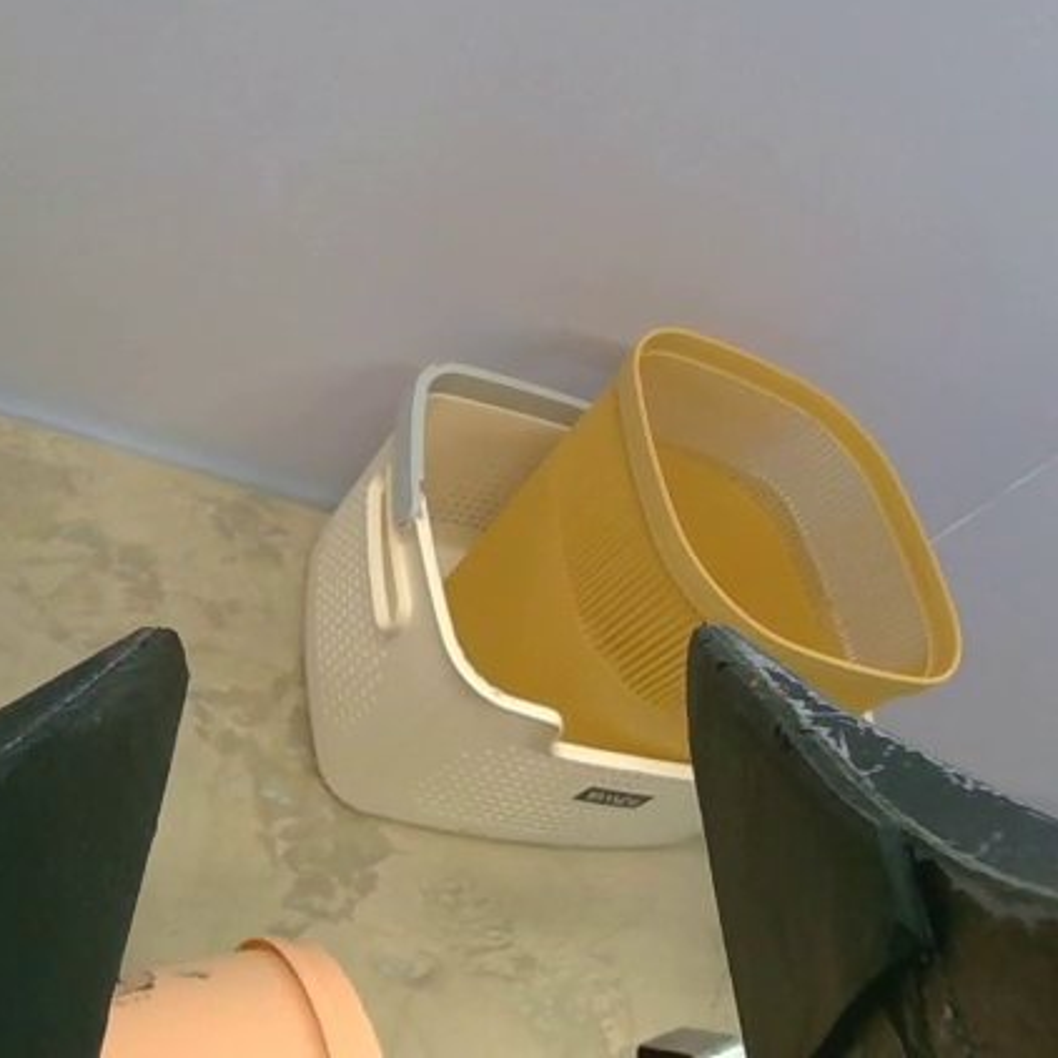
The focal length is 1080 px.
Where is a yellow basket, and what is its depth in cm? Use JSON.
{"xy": [710, 507], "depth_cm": 82.4}
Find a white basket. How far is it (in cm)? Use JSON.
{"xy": [445, 755], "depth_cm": 65.4}
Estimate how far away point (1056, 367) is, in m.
0.885
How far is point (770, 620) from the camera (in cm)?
80.5
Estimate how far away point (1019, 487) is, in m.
1.002
